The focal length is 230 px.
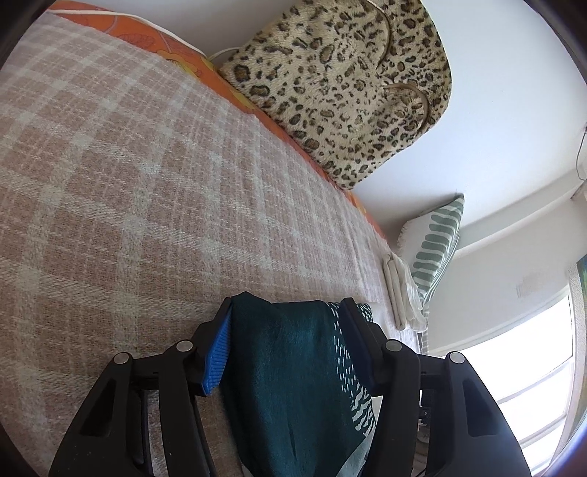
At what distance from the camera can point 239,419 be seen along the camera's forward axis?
87 millimetres

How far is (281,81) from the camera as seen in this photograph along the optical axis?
24.7cm

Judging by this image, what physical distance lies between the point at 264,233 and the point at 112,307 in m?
0.123

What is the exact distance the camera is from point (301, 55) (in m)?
0.227

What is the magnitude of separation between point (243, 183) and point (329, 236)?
143 mm

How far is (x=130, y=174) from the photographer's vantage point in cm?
9.5

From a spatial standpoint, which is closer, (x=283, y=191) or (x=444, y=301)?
(x=283, y=191)

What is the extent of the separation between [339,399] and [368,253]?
1.014 feet

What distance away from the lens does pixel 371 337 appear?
0.076m

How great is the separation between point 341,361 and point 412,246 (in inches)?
31.92

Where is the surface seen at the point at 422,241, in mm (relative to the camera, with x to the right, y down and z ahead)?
(549, -6, 814)

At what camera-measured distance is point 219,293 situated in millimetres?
120

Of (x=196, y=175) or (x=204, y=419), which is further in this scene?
(x=196, y=175)

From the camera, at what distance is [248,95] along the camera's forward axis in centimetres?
25.1

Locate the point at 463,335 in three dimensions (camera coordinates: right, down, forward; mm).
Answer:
(1232, 661, 1136)

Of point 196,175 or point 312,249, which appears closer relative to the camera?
point 196,175

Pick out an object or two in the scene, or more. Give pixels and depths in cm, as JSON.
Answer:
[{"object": "green-leaf pillow", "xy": [436, 243], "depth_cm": 79.0}, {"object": "leopard-print cushion", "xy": [340, 80], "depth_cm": 26.8}, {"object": "plaid blanket", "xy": [128, 184], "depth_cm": 9.3}]

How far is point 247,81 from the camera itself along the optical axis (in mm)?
233
